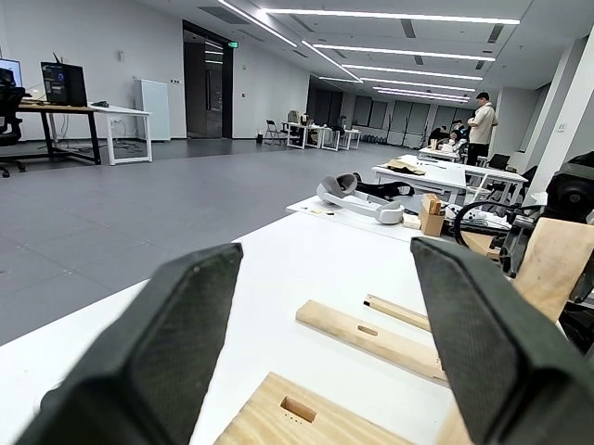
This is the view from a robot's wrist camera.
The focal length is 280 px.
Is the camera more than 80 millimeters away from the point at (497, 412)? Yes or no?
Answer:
No.
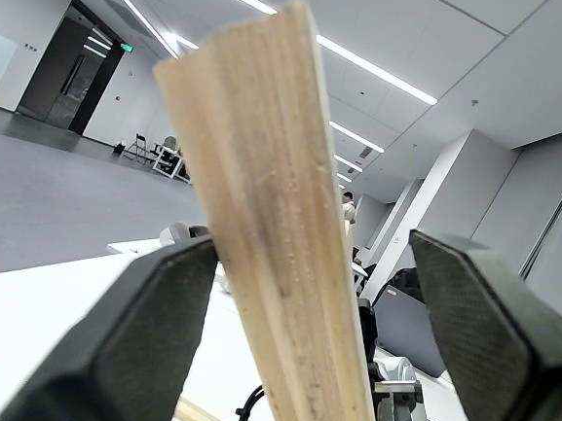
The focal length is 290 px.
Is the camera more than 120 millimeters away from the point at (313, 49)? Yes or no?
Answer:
No.
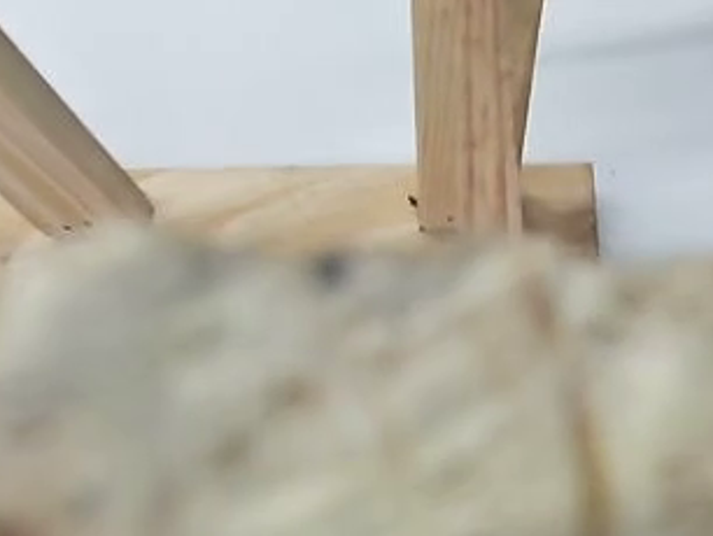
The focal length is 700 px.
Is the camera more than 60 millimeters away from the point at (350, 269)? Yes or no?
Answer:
Yes.
